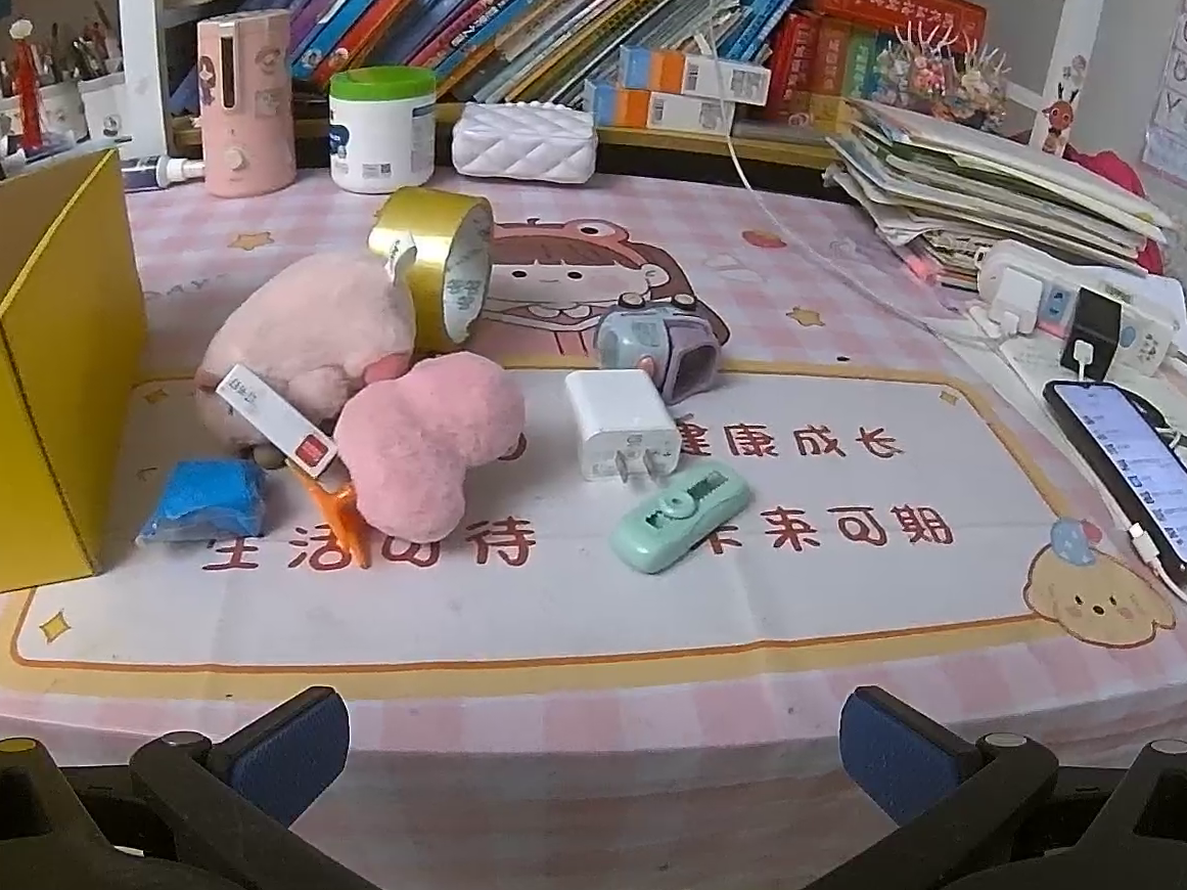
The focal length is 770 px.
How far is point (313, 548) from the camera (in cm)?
28.7
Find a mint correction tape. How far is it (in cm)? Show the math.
Position in the image: (680, 519)
Edges: (658, 490), (701, 542)
Apparent size = √((701 - 658)² + (542 - 490)²) = 67 px
True size ≈ 2.7 cm
Depth = focal length · true size / apparent size = 770 · 2.7 / 67 = 31.0 cm
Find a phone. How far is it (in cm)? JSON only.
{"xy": [1140, 473], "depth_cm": 35.8}
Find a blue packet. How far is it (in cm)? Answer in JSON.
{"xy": [204, 503], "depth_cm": 26.8}
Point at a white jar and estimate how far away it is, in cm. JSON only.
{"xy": [380, 130], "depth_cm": 54.2}
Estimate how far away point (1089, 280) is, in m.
0.489
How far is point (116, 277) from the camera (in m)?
0.328
